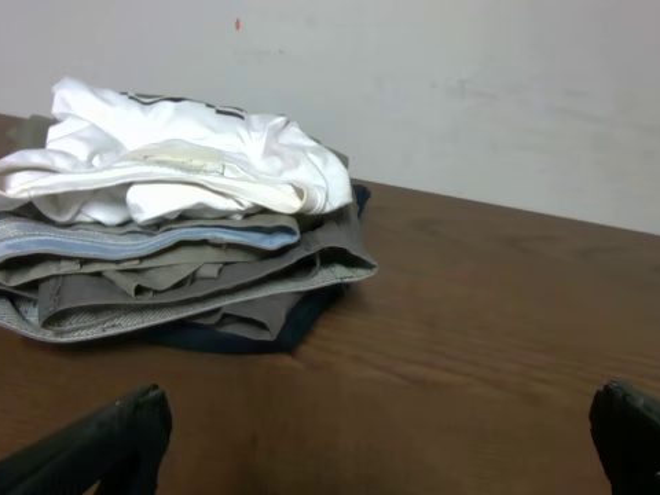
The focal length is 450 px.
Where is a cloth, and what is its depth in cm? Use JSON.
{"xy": [146, 160], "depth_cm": 30.5}
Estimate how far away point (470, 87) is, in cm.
55.3
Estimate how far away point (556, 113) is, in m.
0.567
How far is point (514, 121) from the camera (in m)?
0.574
